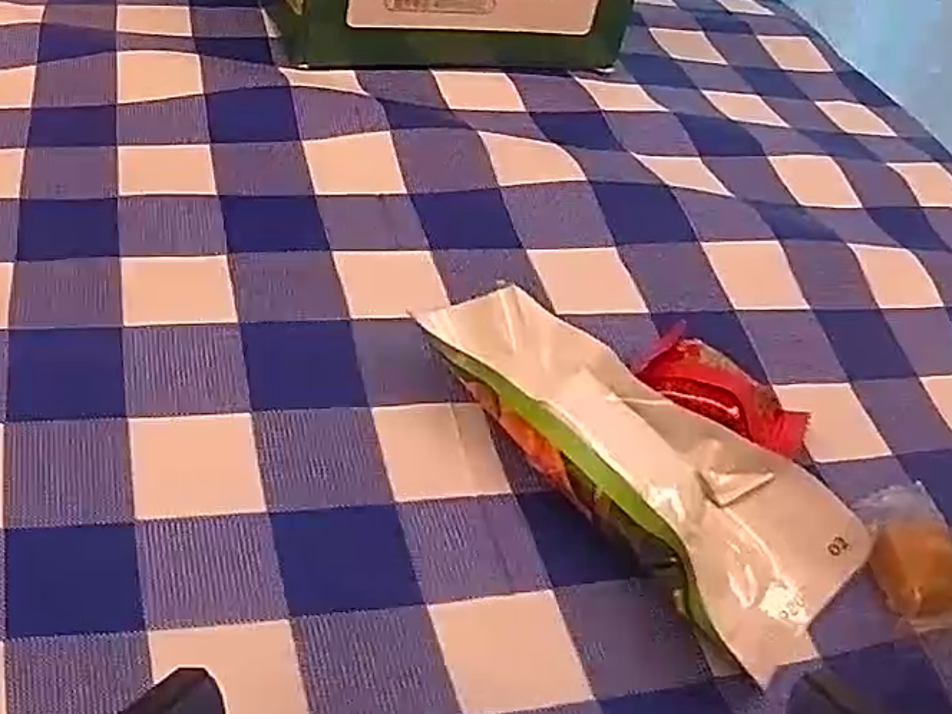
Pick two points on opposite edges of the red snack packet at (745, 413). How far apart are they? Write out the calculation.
Actual size: about 4.4 cm
Opposite edges: (655, 347), (799, 452)
Apparent size = sqrt((799 - 655)^2 + (452 - 347)^2) = 178 px
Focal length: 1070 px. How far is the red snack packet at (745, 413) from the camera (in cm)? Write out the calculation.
Distance = focal length * actual size / apparent size = 1070 * 4.4 / 178 = 26.4 cm
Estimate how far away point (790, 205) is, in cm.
34.7
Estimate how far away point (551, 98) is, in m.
0.366
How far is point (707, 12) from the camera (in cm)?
46.7
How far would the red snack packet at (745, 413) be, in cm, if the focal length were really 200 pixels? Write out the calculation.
Distance = focal length * actual size / apparent size = 200 * 4.4 / 178 = 4.9 cm
